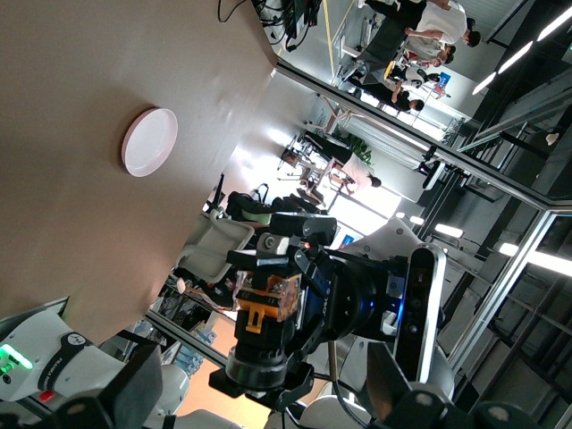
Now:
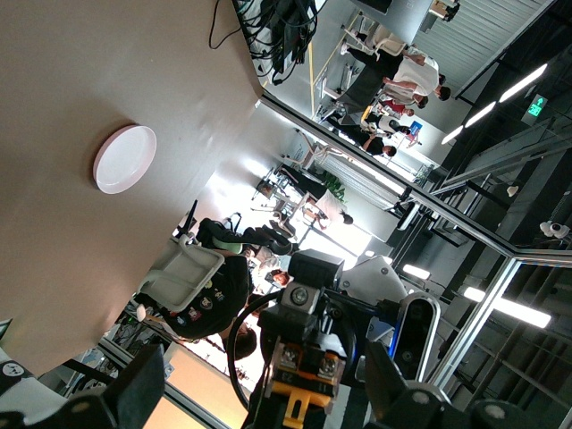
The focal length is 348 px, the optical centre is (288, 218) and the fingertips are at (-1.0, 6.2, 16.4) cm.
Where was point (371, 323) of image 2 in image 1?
[390, 280]
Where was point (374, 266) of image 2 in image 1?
[390, 228]
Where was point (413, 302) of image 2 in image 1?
[415, 252]
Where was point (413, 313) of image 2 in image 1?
[417, 263]
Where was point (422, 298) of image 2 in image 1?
[423, 247]
